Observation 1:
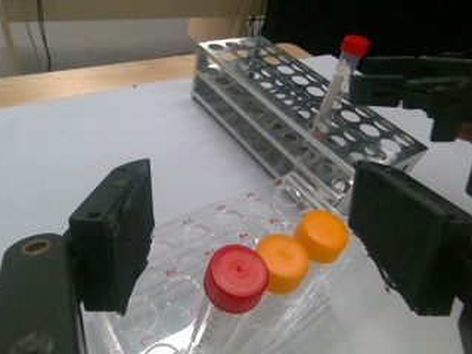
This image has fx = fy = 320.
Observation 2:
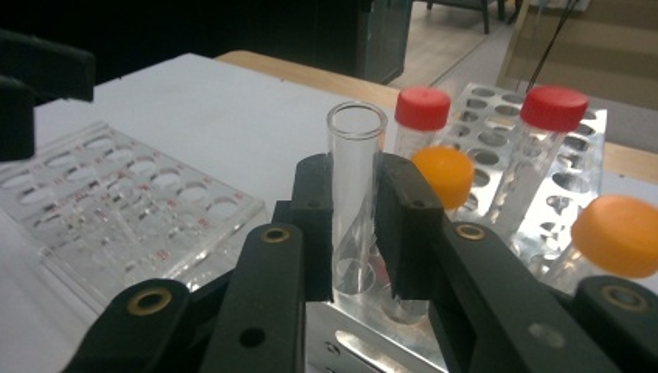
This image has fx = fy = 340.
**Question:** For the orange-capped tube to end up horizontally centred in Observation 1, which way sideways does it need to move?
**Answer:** left

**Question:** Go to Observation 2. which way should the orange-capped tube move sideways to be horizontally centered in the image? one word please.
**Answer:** left

